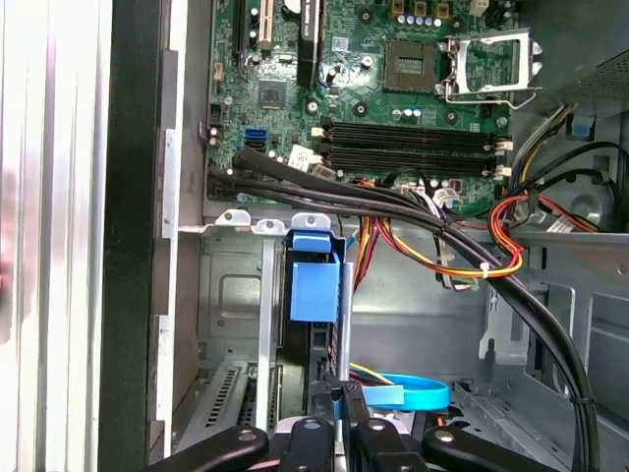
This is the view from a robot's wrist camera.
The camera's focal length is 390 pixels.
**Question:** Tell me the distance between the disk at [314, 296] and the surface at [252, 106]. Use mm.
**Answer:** Somewhere around 194 millimeters.

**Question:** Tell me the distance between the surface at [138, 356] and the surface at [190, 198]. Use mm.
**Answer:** Somewhere around 138 millimeters.

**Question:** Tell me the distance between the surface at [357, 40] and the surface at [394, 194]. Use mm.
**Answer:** Somewhere around 142 millimeters.

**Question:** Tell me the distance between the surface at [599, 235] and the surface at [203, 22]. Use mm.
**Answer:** Somewhere around 301 millimeters.

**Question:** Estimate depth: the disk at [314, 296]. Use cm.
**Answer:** That's 17.4 centimeters.

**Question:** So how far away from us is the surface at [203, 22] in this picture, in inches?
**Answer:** Its depth is about 11.4 inches.

